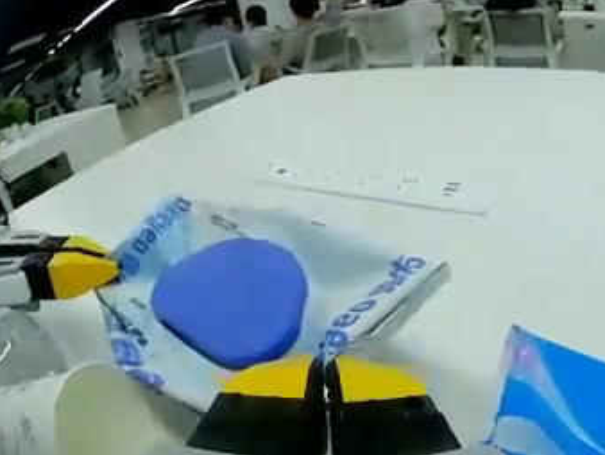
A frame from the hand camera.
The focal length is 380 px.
- distance camera to pixel (27, 67) (centimeters): 416.3
- lens-to-pixel (127, 104) distance (centimeters): 457.4
- pixel (127, 68) to pixel (430, 434) dist (centimeters): 552.1
- range pixel (289, 382) to pixel (532, 194) (centimeters): 30.3
